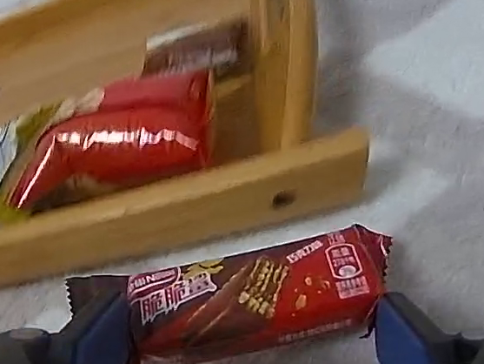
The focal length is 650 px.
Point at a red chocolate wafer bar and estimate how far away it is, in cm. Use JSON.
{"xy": [306, 288], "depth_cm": 14.2}
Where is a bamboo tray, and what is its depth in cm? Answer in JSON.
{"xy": [277, 166], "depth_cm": 20.7}
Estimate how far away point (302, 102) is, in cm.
22.6
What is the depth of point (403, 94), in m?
0.263
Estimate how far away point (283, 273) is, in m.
0.145
